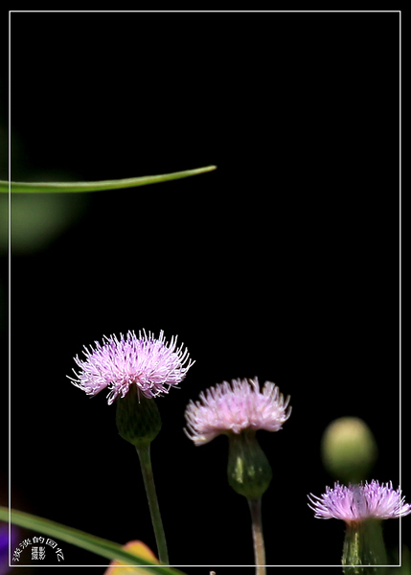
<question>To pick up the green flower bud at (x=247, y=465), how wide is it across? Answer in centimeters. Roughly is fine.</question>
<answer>1</answer>
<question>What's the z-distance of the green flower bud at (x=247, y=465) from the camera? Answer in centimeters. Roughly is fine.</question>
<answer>29</answer>
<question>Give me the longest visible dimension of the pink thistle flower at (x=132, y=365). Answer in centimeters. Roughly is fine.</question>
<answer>3</answer>
